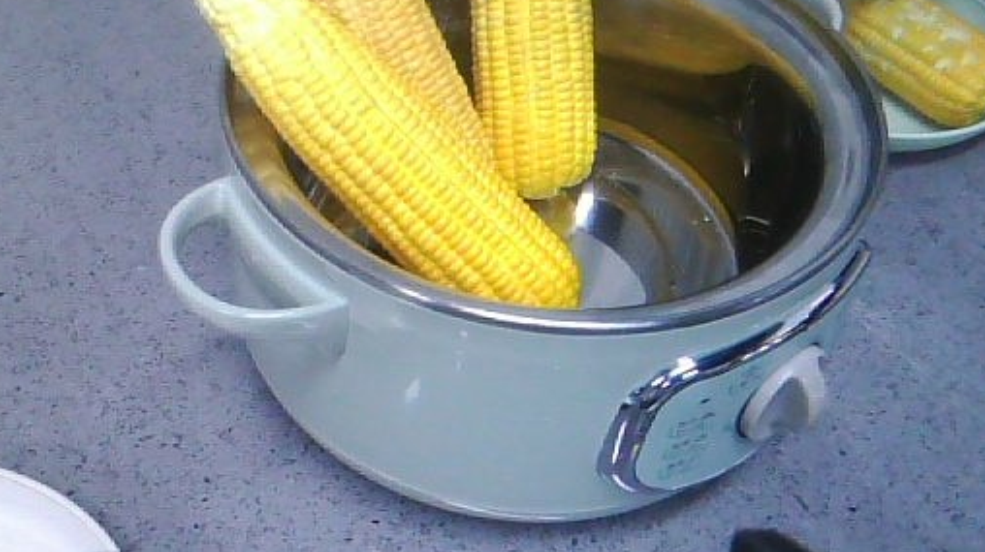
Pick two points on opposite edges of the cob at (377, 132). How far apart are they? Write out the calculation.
Physical size ≈ 4.4 cm
Edge pixels: (327, 183), (414, 96)
Size in the image = √((414 − 327)² + (183 − 96)²) = 123 px
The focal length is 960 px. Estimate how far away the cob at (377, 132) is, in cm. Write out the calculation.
Depth = focal length × physical size / size in the image = 960 × 4.4 / 123 = 34.3 cm
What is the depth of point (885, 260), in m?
0.51
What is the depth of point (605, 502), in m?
0.35
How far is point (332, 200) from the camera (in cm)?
36.9
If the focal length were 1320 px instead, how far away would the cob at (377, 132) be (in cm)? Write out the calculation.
Depth = focal length × physical size / size in the image = 1320 × 4.4 / 123 = 47.2 cm
